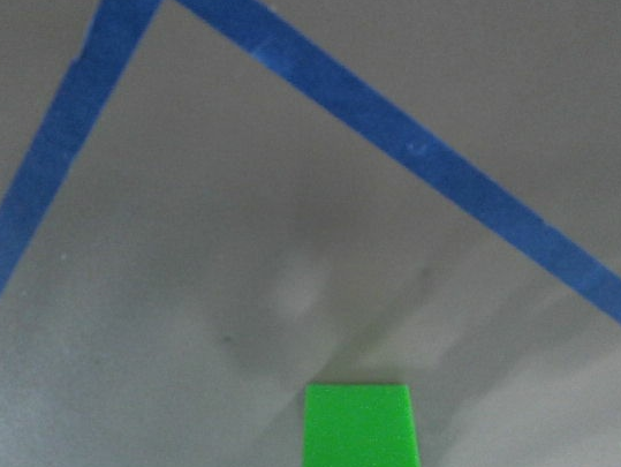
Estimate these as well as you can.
The camera sees pixel 96,331 at a depth of 159 mm.
Pixel 165,107 appears at a camera distance of 120 mm.
Taking depth into account, pixel 96,331 and pixel 402,358 are 92 mm apart.
The estimated depth of pixel 402,358 from the camera is 160 mm.
The direct distance between pixel 201,123 and pixel 585,374 works out to 134 mm.
Measured point to point, pixel 32,115 and pixel 165,107 are 31 mm apart.
Comparing how far pixel 585,374 and pixel 201,123 are from the camera, the nearer is pixel 201,123.
